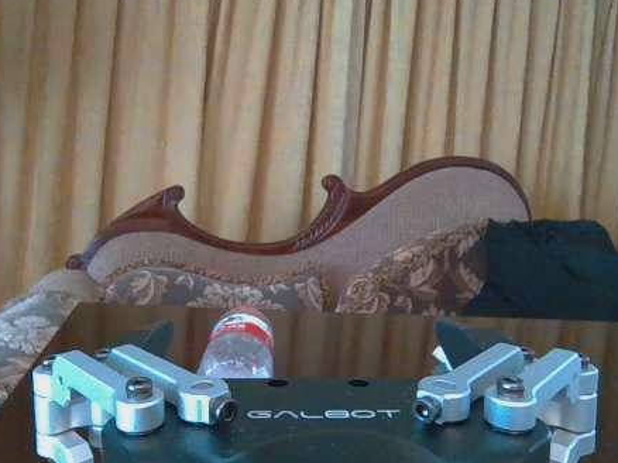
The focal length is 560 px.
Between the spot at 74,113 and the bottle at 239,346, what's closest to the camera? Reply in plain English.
In this photo, of the spot at 74,113 and the bottle at 239,346, the one closer to the camera is the bottle at 239,346.

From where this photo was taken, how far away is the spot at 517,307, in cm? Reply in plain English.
The distance from the camera to the spot at 517,307 is 152 centimetres.

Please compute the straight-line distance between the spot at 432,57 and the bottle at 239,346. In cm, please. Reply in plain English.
The real-world distance between the spot at 432,57 and the bottle at 239,346 is approximately 239 centimetres.

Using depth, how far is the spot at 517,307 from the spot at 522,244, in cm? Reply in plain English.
The direct distance between the spot at 517,307 and the spot at 522,244 works out to 18 centimetres.

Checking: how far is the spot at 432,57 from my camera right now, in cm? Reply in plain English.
The z-distance from the camera to the spot at 432,57 is 260 centimetres.

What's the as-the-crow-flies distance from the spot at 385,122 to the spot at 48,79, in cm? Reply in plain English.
The 3D distance between the spot at 385,122 and the spot at 48,79 comes to 148 centimetres.

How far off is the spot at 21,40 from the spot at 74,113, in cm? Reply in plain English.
The segment joining the spot at 74,113 and the spot at 21,40 has a length of 36 centimetres.

